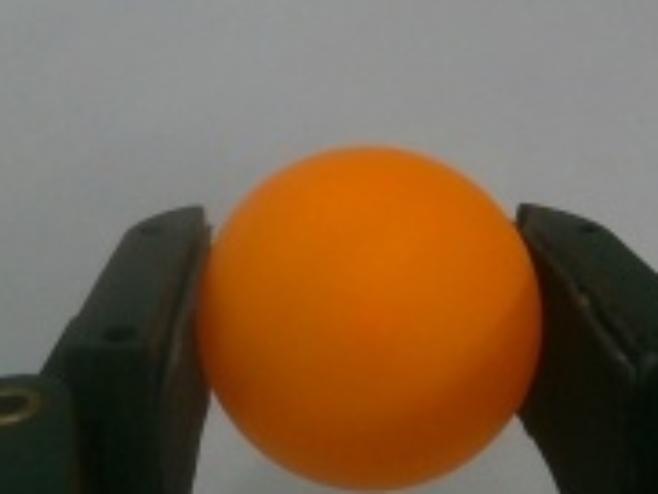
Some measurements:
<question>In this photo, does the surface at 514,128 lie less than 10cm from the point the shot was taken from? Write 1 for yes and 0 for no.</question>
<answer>0</answer>
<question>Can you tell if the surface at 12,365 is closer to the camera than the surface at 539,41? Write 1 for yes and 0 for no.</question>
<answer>1</answer>
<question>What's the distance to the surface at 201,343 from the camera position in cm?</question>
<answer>8.7</answer>
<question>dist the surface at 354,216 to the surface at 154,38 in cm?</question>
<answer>16.9</answer>
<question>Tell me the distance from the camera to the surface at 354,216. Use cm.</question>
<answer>7.1</answer>
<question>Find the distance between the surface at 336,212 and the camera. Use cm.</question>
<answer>7.1</answer>
